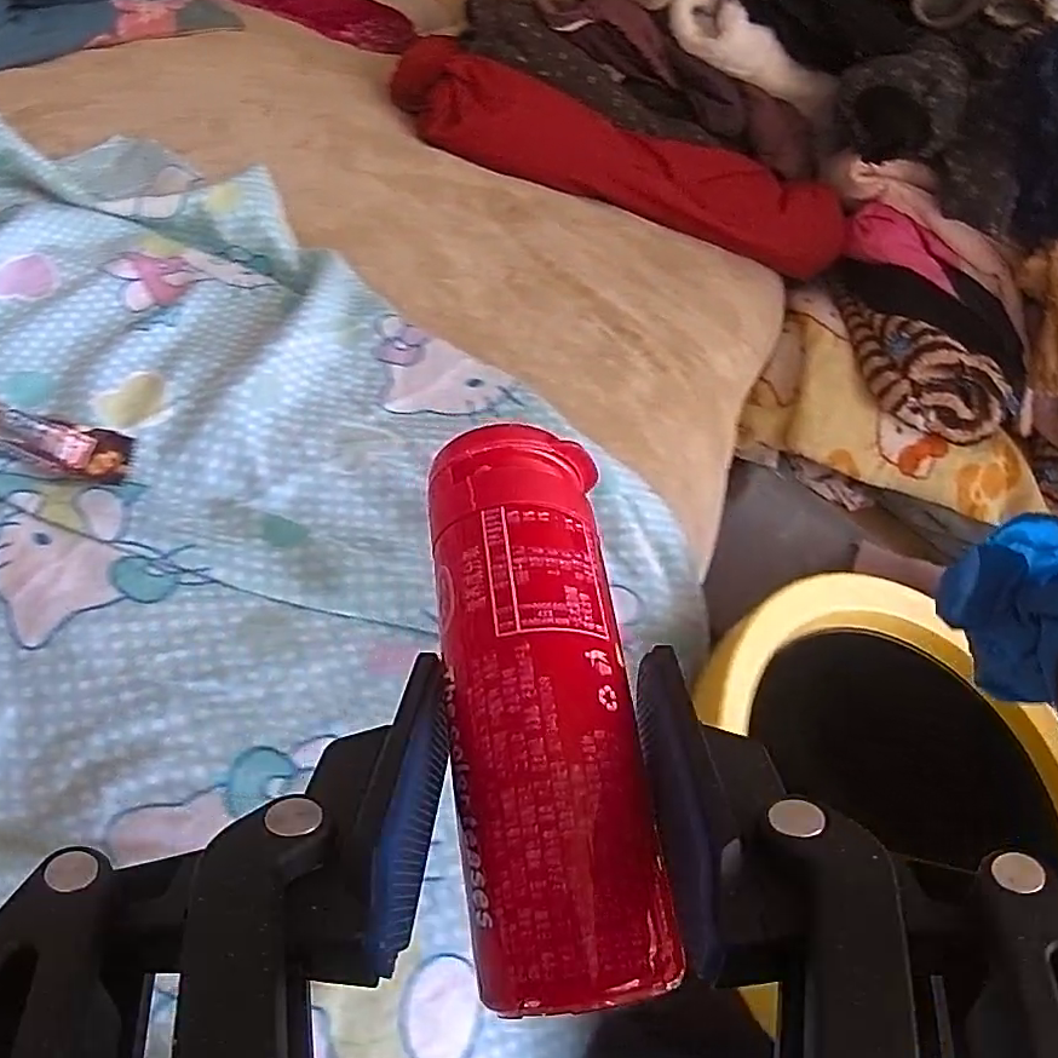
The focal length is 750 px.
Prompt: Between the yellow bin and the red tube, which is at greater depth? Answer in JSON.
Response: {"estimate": "yellow bin"}

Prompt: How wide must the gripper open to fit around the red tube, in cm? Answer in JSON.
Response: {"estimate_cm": 2.6}

